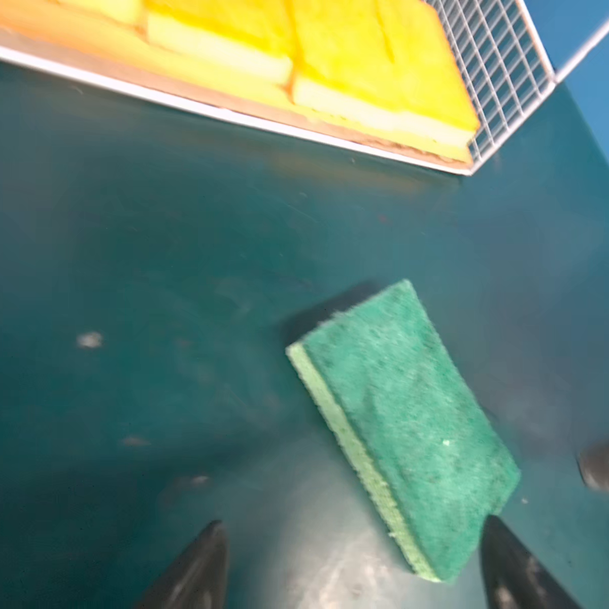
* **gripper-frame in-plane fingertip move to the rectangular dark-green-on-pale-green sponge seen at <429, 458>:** right 3 cm and down 3 cm
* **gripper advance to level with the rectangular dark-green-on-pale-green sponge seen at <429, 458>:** 5 cm
